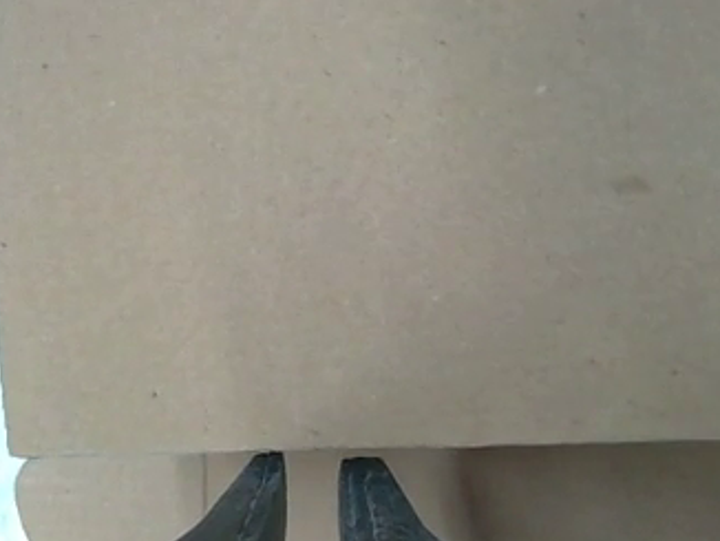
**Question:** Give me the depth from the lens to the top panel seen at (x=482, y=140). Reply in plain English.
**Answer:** It's roughly 12.0 centimeters from the lens.

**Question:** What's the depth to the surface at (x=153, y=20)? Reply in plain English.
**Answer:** Looks like 14.6 centimeters.

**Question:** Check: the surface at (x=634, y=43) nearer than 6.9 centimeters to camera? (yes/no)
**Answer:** No

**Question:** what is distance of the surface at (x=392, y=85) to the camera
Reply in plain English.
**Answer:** It's roughly 12.6 centimeters from the lens.

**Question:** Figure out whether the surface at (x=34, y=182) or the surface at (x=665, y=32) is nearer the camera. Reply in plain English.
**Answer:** The surface at (x=665, y=32) sits closer.

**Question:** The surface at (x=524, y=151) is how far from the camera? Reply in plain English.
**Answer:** 11.8 centimeters, roughly.

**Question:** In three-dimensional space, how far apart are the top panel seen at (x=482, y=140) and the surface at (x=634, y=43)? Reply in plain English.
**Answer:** Around 2.2 centimeters.

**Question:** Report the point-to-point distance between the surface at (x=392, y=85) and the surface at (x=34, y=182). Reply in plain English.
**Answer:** About 7.0 centimeters.

